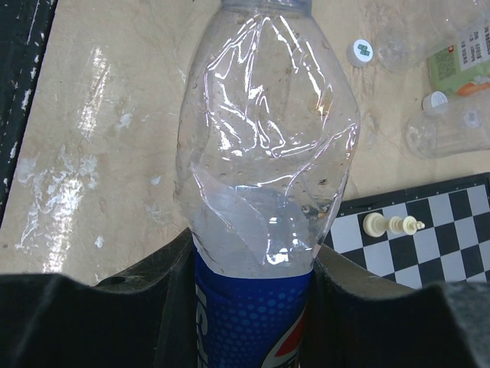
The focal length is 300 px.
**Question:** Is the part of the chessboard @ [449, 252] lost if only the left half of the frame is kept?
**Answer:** yes

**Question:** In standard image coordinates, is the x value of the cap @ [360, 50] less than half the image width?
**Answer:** no

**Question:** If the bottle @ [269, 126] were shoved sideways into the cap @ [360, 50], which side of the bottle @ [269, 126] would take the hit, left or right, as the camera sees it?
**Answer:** right

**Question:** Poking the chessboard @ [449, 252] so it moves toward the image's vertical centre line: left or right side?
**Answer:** right

